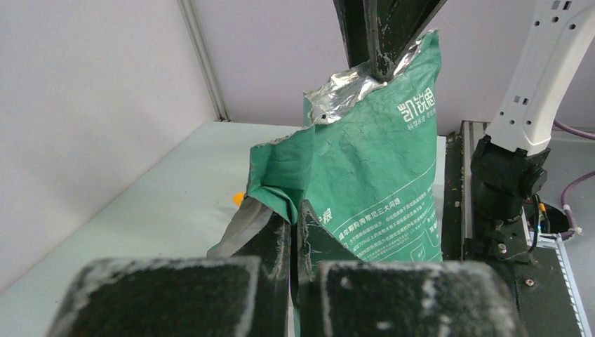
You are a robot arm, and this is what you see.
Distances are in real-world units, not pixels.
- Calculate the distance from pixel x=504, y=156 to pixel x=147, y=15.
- Approx. 82.0 cm
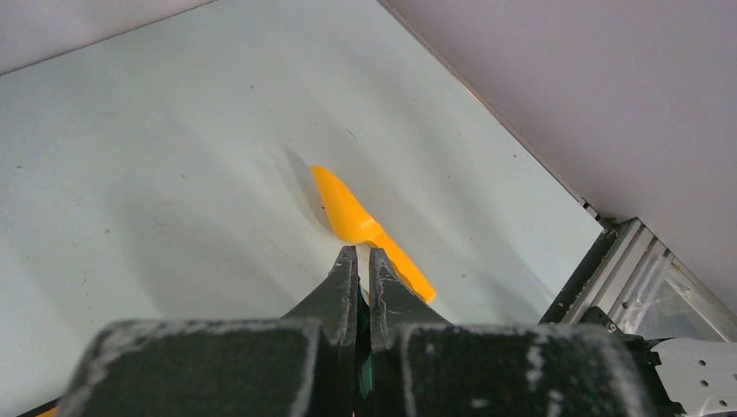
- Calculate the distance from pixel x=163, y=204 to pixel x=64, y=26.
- Approx. 26.8 cm
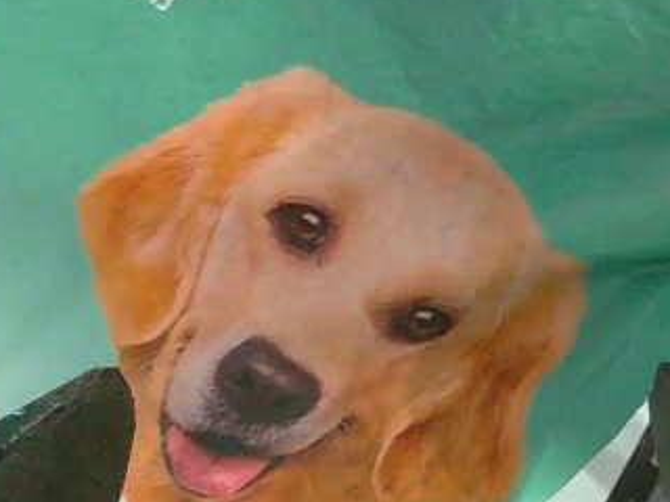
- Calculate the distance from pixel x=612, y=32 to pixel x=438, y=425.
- Approx. 8.5 cm
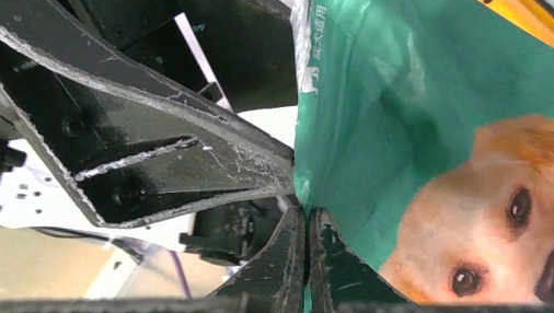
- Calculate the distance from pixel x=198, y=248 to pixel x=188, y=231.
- Approx. 2.3 cm
